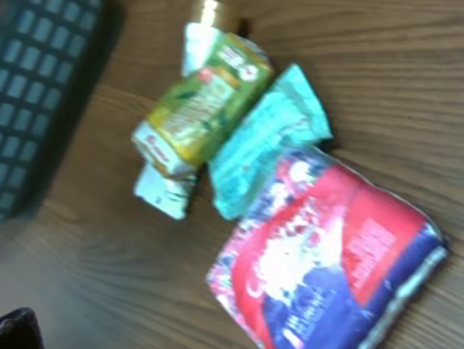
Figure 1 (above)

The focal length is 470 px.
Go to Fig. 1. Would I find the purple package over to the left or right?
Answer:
Right
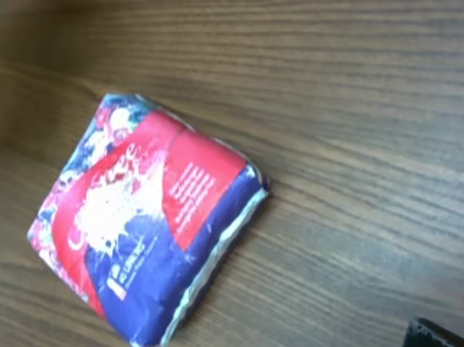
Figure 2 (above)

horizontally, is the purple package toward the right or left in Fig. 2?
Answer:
Left
